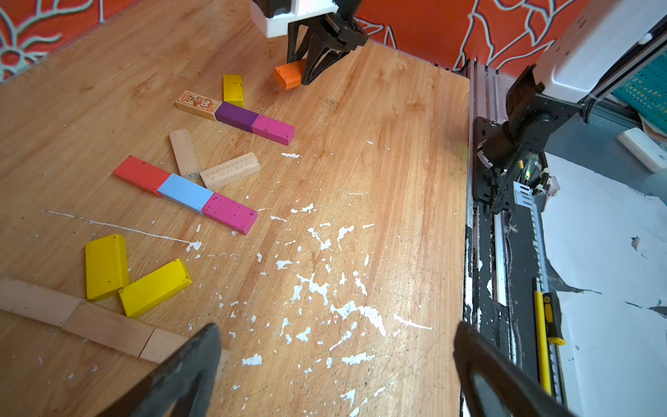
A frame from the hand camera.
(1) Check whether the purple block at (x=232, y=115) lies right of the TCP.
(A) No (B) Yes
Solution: A
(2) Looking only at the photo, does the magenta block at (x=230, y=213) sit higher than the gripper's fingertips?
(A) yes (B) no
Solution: A
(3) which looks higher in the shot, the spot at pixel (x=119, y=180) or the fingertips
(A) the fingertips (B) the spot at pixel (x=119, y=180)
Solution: B
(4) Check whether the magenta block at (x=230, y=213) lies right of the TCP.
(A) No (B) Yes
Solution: A
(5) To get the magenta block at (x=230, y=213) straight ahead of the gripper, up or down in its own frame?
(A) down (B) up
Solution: A
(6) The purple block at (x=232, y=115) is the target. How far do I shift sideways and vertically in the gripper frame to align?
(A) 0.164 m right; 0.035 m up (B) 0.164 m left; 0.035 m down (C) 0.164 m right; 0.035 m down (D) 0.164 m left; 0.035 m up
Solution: D
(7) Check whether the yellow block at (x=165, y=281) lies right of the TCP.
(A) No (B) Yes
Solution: A
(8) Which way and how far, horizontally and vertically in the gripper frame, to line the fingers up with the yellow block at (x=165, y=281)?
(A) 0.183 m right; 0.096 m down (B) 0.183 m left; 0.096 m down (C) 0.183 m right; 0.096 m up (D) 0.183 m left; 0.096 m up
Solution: B
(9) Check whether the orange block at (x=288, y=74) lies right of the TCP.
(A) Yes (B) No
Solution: B
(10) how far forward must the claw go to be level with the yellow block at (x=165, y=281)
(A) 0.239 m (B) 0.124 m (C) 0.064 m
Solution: B
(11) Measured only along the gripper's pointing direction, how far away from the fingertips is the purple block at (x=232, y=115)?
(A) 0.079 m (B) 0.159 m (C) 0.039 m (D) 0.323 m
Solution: D
